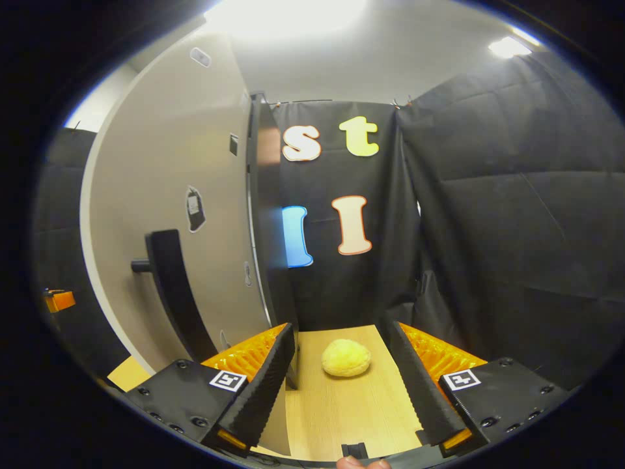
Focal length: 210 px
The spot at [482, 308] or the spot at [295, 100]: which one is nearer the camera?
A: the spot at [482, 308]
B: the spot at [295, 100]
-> A
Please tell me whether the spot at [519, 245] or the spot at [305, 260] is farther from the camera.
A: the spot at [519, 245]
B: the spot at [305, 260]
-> B
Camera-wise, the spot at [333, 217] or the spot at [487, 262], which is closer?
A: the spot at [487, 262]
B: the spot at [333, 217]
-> A
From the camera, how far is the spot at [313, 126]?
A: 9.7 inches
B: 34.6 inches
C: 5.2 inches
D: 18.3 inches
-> B
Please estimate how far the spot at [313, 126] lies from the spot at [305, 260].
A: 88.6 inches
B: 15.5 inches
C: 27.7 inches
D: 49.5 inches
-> C
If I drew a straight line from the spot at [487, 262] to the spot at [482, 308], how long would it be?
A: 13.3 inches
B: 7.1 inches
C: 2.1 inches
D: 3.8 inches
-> B
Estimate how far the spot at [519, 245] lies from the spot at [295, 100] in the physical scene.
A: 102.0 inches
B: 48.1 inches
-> B
